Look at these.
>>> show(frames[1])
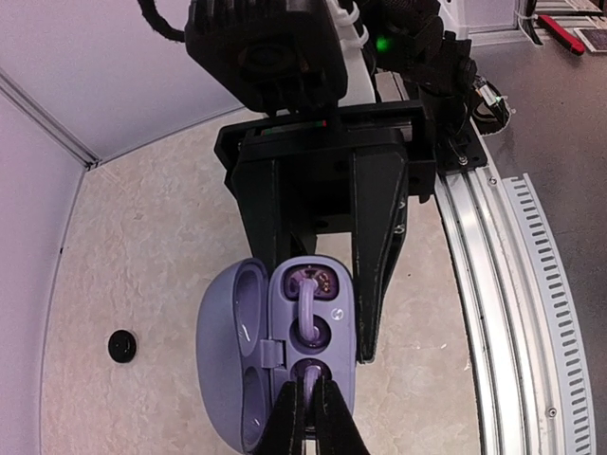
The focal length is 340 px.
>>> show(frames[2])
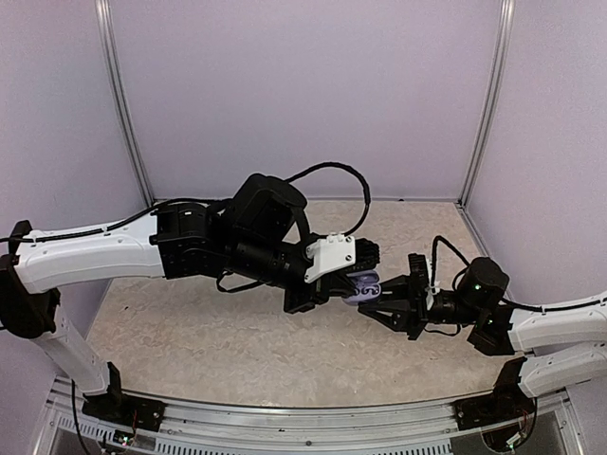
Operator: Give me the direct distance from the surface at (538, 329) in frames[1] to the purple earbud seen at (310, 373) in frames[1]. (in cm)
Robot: approximately 31.3cm
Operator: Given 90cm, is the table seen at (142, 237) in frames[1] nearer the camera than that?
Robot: yes
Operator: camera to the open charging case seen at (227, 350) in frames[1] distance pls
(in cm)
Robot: approximately 8.7cm
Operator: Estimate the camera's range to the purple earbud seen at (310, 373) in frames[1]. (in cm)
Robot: approximately 9.5cm
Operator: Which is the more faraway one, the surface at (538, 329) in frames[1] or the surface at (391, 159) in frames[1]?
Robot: the surface at (538, 329) in frames[1]
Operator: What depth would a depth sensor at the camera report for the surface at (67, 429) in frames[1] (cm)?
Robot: approximately 39.2cm
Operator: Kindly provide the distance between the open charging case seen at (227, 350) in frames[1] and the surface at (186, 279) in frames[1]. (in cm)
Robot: approximately 38.9cm
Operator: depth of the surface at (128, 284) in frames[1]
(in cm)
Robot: approximately 47.7cm
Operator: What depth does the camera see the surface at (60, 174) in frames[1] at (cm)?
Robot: approximately 63.7cm
